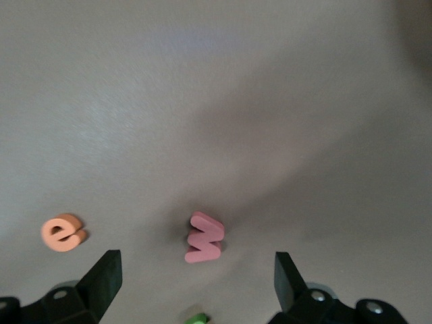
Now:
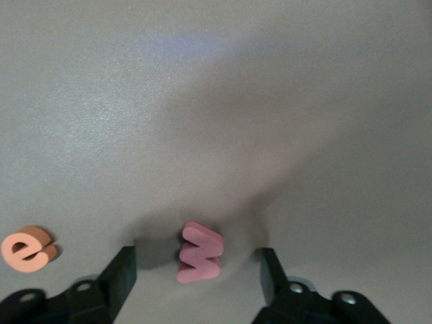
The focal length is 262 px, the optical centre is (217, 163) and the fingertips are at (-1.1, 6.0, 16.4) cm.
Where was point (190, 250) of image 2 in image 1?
[196, 235]
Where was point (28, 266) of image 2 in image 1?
[62, 246]
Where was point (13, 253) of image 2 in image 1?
[51, 235]
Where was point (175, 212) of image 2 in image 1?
[184, 204]
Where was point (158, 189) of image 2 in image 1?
[171, 184]
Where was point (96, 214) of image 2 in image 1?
[119, 205]
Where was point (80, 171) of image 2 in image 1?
[108, 168]
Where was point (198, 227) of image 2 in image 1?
[203, 216]
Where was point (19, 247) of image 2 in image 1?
[56, 230]
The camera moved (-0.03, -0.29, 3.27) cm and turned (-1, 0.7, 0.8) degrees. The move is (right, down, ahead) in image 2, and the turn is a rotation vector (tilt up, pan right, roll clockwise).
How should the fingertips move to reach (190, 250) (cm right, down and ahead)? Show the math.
In image 1: (196, 235)
Lens distortion: small
Corrected for the turn = (196, 235) rotated by (1, -0.7, -0.8) degrees = (194, 230)
Shift in y = 230 − 250 = -20 px
Pixels from centre = 230 − 163 = 67 px
Depth = (focal length × move down − pixels from centre × move ahead) / shift = (262 × (-0.29) − 67 × 3.27) / (-20) = (-75.98 − 219.09) / (-20) = -295.07 / (-20) = 14.8 cm
Right of the camera = (x − centre x) × depth / focal length = (190 − 217) × 14.8 / 262 = -1.5 cm
Down from the camera = (y − centre y) × depth / focal length = (250 − 163) × 14.8 / 262 = 4.9 cm
From the fingertips = (right, down, depth) − fingertips = (-1.5, 4.9, 14.8) − (-1.1, 6.0, 16.4) = (-0.4, -1.1, -1.6) cm
Would closing now pinch that exact spot? maybe
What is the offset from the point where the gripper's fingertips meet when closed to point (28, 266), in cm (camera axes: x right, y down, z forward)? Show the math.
In image 1: (62, 246)
Lens distortion: small
Corrected for the turn = (62, 246) rotated by (1, -0.7, -0.8) degrees = (60, 244)
Shift in x = 60 − 28 = 32 px
Pixels from centre = 60 − 217 = -157 px
Depth = (focal length × move right − pixels from centre × move ahead) / shift = (262 × (-0.03) − (-157) × 3.27) / 32 = (-7.86 − (-513.39)) / 32 = 505.53 / 32 = 15.8 cm
Right of the camera = (x − centre x) × depth / focal length = (28 − 217) × 15.8 / 262 = -11.4 cm
Down from the camera = (y − centre y) × depth / focal length = (266 − 163) × 15.8 / 262 = 6.2 cm
From the fingertips = (right, down, depth) − fingertips = (-11.4, 6.2, 15.8) − (-1.1, 6.0, 16.4) = (-10.3, 0.2, -0.6) cm
Would closing now pinch that exact spot? no
